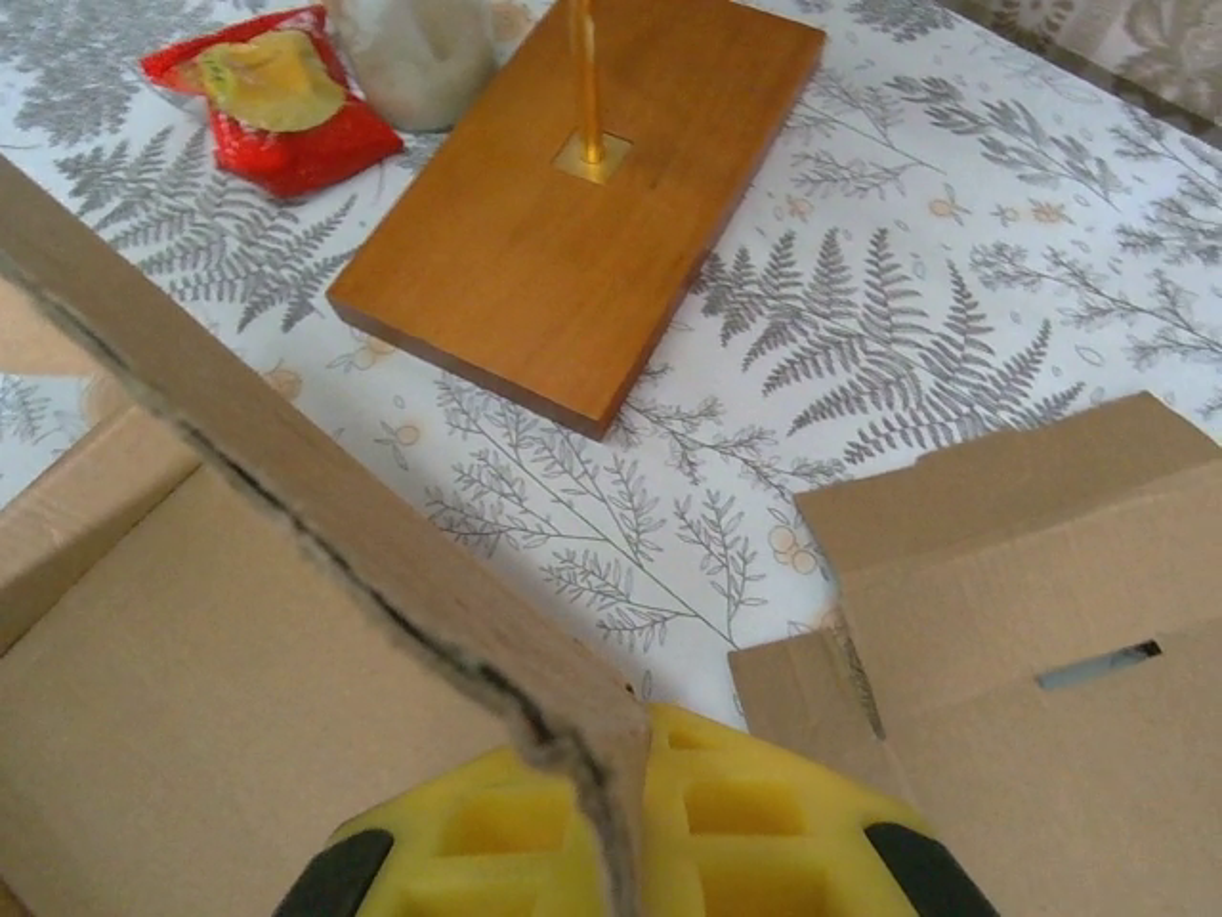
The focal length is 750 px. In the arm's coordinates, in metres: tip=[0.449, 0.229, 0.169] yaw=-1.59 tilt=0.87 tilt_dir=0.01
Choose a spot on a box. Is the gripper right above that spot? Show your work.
Box: at (1016, 673)
Spot straight below the gripper: (637, 774)
Offset right in the image ≈ 0.116 m
Offset up in the image ≈ 0.026 m
Image right, in the arm's axes = (cos(yaw), sin(yaw)) = (cos(-1.59), sin(-1.59)) = (-0.019, -1.000)
Image up, in the arm's axes = (-sin(yaw), cos(yaw)) = (1.000, -0.019)
Move = offset right · image right + offset up · image up = 0.116 · (-0.019, -1.000) + 0.026 · (1.000, -0.019) = (0.024, -0.116) m
Target = tip + move = (0.449, 0.229) + (0.024, -0.116) = (0.473, 0.113) m
Distance to move = √(0.024² + (-0.116)²) = 0.118 m
Lined up (within 0.02 m)? 0.118 ≥ 0.02, so no
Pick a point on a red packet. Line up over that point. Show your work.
Red packet: at (294, 163)
Spot straight below the gripper: (637, 774)
Offset right in the image ≈ -0.137 m
Offset up in the image ≈ 0.235 m
Image right, in the arm's axes = (cos(yaw), sin(yaw)) = (cos(-1.59), sin(-1.59)) = (-0.019, -1.000)
Image up, in the arm's axes = (-sin(yaw), cos(yaw)) = (1.000, -0.019)
Move = offset right · image right + offset up · image up = -0.137 · (-0.019, -1.000) + 0.235 · (1.000, -0.019) = (0.238, 0.133) m
Target = tip + move = (0.449, 0.229) + (0.238, 0.133) = (0.687, 0.362) m
Distance to move = √(0.238² + 0.133²) = 0.273 m
Lined up to begin with (within 0.02 m)? 0.273 ≥ 0.02, so no
